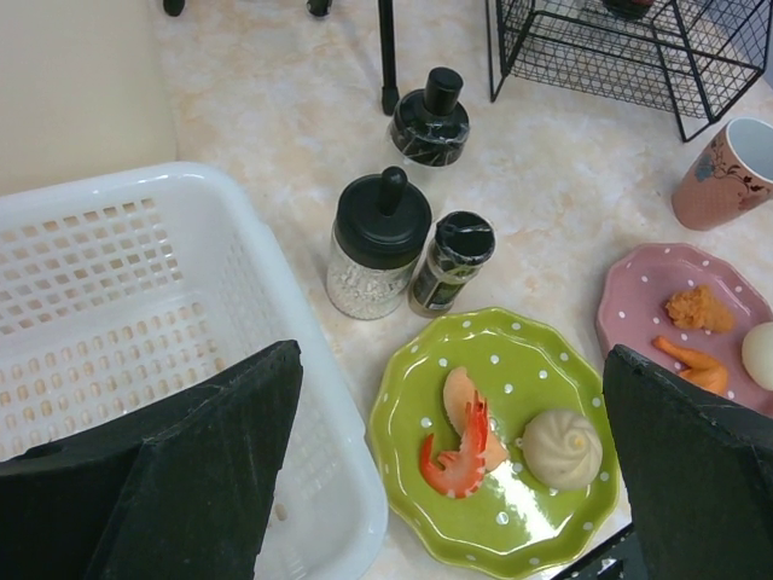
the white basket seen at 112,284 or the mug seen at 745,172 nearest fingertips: the white basket
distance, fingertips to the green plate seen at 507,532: 27 cm
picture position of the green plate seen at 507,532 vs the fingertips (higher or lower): lower
